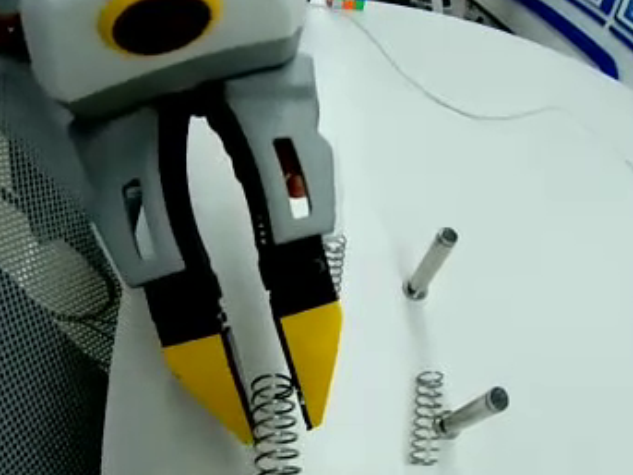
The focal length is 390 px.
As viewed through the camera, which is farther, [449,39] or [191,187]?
[449,39]

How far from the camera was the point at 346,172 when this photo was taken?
30.6 cm

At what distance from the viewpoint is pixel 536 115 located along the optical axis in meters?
0.436

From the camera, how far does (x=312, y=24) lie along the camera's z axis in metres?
0.511

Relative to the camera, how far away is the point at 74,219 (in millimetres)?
221

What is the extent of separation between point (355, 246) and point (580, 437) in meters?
0.207

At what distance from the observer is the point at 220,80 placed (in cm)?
11.6

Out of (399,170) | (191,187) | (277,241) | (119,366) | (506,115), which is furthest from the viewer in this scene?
(506,115)

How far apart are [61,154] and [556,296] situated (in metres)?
0.365

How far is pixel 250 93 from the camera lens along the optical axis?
0.118m

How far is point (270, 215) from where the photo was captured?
0.391ft

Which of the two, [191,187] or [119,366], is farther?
[191,187]

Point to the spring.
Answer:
(275, 437)

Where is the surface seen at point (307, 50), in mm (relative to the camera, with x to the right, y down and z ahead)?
(-7, -233, 446)

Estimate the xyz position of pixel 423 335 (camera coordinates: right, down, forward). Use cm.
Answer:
(6.6, 5.8, 22.6)

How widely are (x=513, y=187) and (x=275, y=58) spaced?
292mm

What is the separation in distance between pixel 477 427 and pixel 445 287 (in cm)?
9.5

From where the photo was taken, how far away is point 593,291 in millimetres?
270
